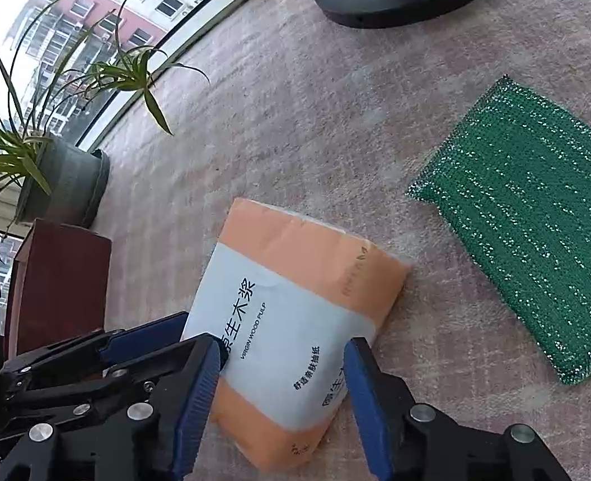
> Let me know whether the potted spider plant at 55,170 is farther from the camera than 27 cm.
yes
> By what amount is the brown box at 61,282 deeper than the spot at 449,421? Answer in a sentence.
Subtracting the depth of the spot at 449,421 from that of the brown box at 61,282 gives 23.7 cm.
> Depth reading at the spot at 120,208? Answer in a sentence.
The distance between the lens and the spot at 120,208 is 38.2 cm.
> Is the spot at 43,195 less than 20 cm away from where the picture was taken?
no
